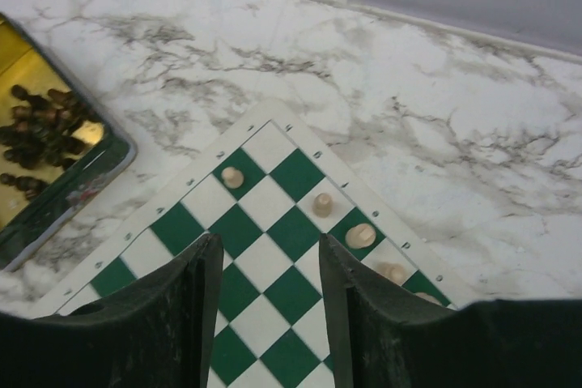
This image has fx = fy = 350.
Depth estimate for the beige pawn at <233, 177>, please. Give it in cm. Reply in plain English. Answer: Looks like 30.3 centimetres.
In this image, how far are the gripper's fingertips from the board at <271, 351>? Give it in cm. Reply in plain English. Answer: 18.0 centimetres in a straight line.
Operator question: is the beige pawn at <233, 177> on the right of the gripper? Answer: No.
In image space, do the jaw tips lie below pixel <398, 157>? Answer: Yes.
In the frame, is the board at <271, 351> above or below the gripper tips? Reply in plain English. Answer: The board at <271, 351> appears below the gripper tips in the frame.
